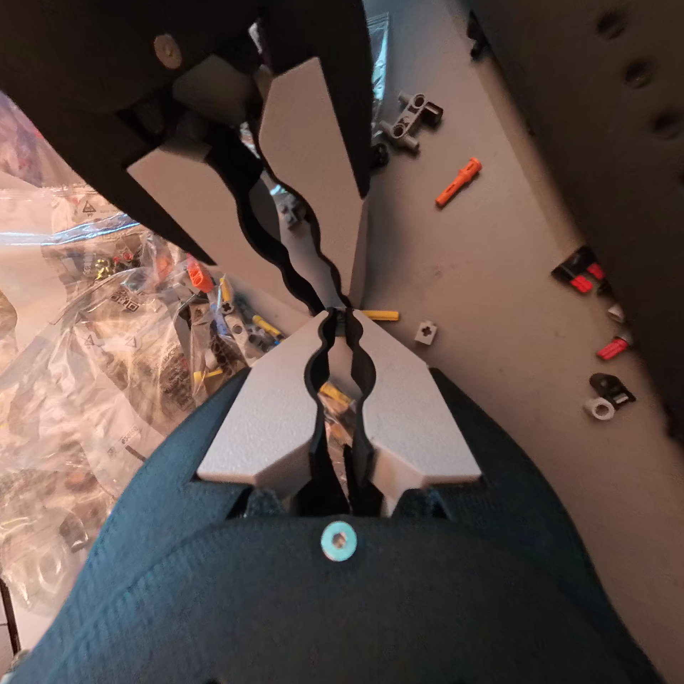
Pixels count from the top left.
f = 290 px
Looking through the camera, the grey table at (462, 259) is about 0.14m away.
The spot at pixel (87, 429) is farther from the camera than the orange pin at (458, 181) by 0.03m.
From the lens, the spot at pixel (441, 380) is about 0.09m away.
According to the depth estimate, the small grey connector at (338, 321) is 0.13m from the camera.
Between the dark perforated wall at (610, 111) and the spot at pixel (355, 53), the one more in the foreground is the spot at pixel (355, 53).
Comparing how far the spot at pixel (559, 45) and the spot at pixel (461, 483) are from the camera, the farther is the spot at pixel (559, 45).
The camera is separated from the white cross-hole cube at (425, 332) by 0.15m.
